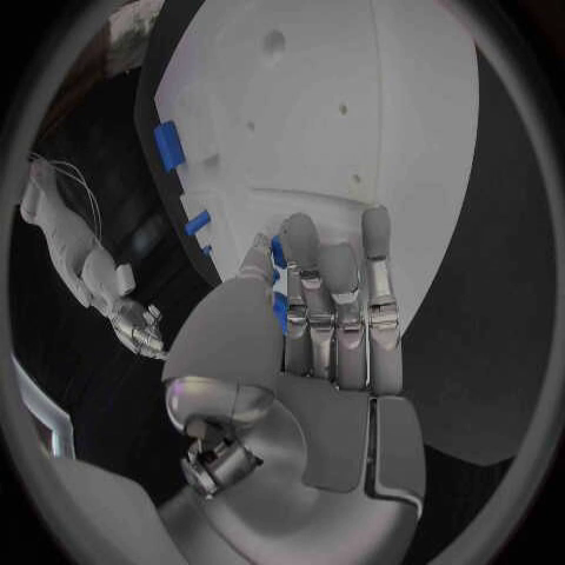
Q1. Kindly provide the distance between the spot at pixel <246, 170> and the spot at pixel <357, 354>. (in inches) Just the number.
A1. 5.3

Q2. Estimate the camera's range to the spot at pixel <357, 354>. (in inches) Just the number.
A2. 3.2

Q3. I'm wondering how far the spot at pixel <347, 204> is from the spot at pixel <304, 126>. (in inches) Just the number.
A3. 1.8

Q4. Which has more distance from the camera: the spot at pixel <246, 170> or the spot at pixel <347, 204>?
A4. spot at pixel <246, 170>

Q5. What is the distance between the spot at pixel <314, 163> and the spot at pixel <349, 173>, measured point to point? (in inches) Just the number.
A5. 0.8

